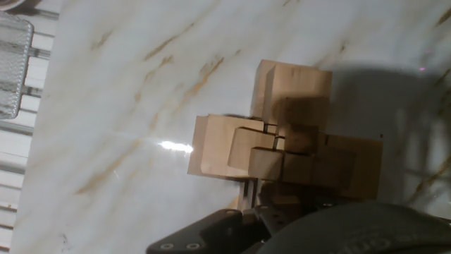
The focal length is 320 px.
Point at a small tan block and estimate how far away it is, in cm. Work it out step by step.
Position in the image: (265, 165)
Edge pixels: (249, 162), (281, 166)
Size in pixels = sqrt((281 - 249)^2 + (166 - 162)^2) = 32 px
True size: about 2.2 cm
Distance = focal length * true size / size in pixels = 320 * 2.2 / 32 = 22.0 cm
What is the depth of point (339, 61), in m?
0.380
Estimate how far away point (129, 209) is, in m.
0.370
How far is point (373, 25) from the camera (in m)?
0.381
